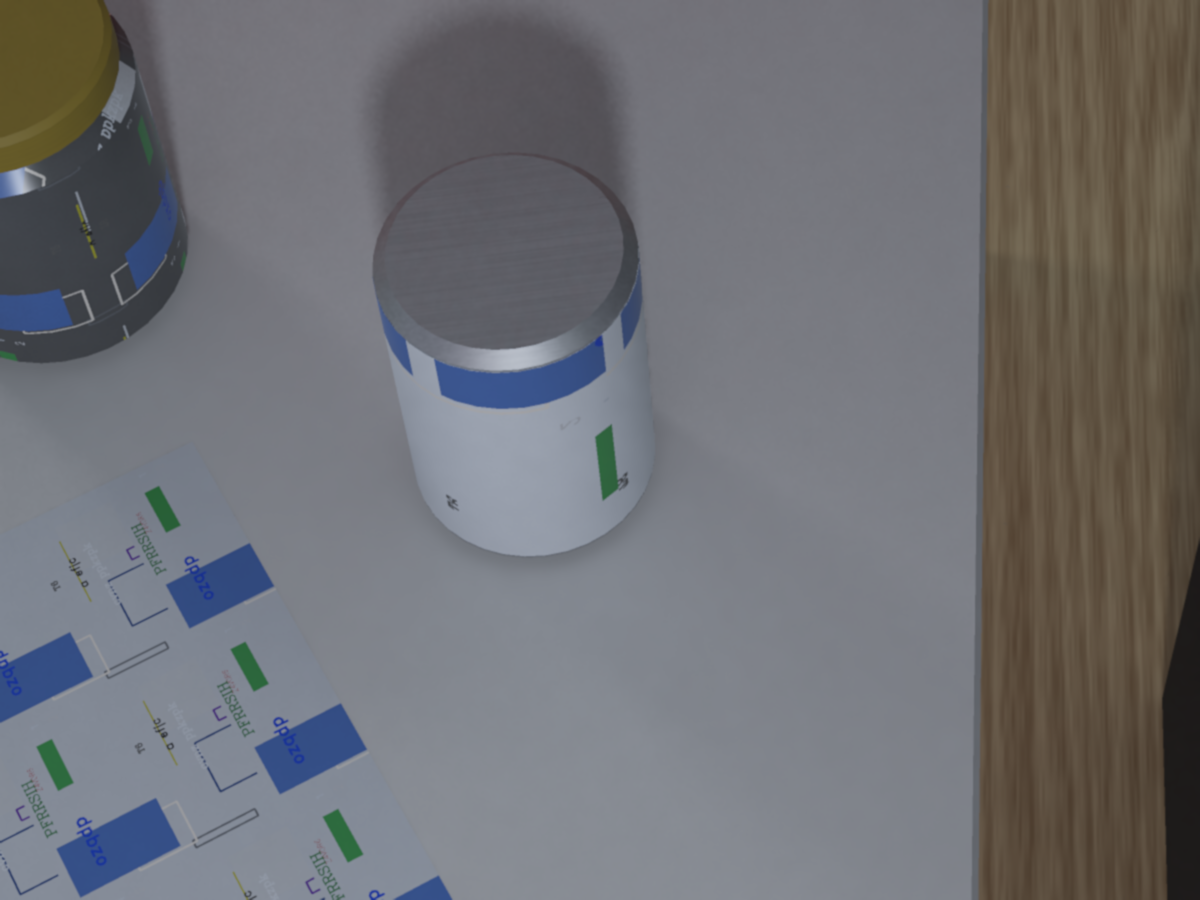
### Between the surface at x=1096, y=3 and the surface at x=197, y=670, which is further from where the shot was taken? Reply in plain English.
In terms of distance to the camera, between the surface at x=197, y=670 and the surface at x=1096, y=3 the larger belongs to the surface at x=1096, y=3.

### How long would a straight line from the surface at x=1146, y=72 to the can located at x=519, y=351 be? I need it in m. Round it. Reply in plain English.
Going straight from the surface at x=1146, y=72 to the can located at x=519, y=351 covers 1.13 meters.

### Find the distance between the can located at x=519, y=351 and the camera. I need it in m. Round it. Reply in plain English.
From where the picture was taken, the can located at x=519, y=351 is about 0.77 meters away.

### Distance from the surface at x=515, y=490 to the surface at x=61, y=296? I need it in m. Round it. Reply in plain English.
Measured in 3D, the distance from the surface at x=61, y=296 to the surface at x=515, y=490 is 0.16 meters.

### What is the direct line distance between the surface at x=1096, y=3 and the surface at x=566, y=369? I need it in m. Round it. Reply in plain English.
The real-world distance between the surface at x=1096, y=3 and the surface at x=566, y=369 is approximately 1.15 meters.

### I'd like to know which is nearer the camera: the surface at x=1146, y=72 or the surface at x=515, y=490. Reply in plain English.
Of the surface at x=1146, y=72 and the surface at x=515, y=490, the shallower in depth is the surface at x=515, y=490.

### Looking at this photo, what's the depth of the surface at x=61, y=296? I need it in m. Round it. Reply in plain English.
The surface at x=61, y=296 sits 0.88 meters from the camera.

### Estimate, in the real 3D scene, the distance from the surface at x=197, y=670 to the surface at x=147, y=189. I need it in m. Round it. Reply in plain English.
The distance separating the surface at x=197, y=670 and the surface at x=147, y=189 is roughly 0.15 meters.

